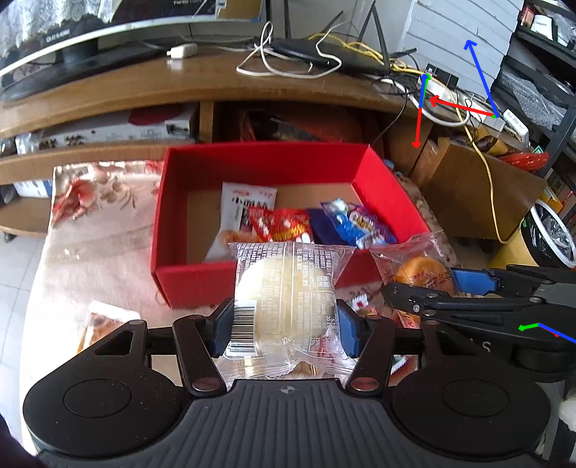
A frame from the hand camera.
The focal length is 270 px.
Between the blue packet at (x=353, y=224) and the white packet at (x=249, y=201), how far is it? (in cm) ~12.8 cm.
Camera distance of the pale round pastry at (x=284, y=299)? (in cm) ~13.7 cm.
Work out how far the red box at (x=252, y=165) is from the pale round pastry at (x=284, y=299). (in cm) ~24.9 cm.
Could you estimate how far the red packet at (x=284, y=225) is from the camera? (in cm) ~29.4 cm.
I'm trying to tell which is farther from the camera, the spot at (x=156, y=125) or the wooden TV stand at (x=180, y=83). The spot at (x=156, y=125).
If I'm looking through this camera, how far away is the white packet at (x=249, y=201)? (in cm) ~32.2 cm.
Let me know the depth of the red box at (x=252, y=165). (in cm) ~34.5 cm.
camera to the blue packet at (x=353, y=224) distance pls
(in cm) ~31.1 cm.
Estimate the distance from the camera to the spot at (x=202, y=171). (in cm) ~33.0 cm.
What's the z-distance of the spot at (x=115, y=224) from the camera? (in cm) ~29.2 cm.
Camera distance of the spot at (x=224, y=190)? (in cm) ~33.3 cm.
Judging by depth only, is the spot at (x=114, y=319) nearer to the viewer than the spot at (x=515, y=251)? Yep.
